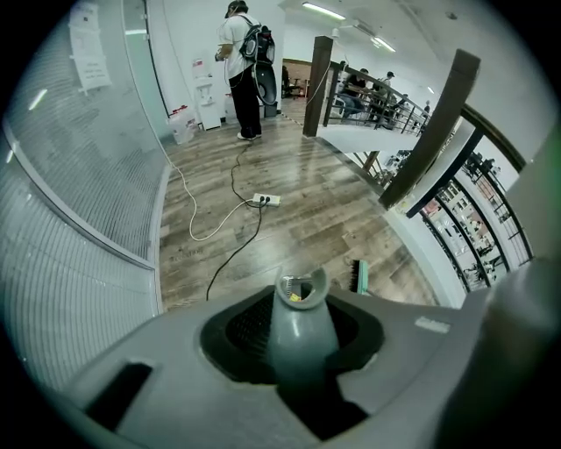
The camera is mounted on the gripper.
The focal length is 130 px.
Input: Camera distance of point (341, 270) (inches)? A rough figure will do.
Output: around 30 in
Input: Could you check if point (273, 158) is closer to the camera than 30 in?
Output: no
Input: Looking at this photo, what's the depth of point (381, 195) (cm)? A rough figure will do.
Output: around 103 cm
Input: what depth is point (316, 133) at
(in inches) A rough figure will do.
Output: around 67 in
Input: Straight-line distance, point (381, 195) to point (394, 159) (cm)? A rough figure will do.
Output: around 669 cm
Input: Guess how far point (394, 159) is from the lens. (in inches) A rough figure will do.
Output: around 197 in
